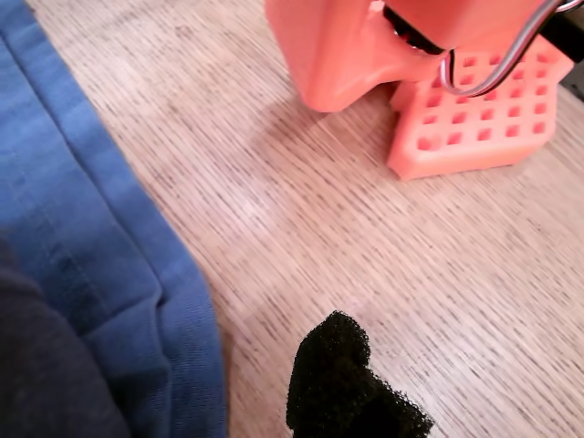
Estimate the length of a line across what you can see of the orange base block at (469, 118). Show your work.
Physical span ≈ 7.5 cm
Endpoints: (391, 145), (557, 90)
Span in the image = √((557 − 391)² + (145 − 90)²) = 175 px
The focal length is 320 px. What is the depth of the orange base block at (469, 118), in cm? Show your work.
Distance = focal length × physical span ÷ span in the image = 320 × 7.5 ÷ 175 = 13.7 cm
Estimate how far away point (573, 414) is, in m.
0.11
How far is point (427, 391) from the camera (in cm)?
11.2
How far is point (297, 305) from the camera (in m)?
0.12
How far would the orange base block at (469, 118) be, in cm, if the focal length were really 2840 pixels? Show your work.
Distance = focal length × physical span ÷ span in the image = 2840 × 7.5 ÷ 175 = 121.7 cm
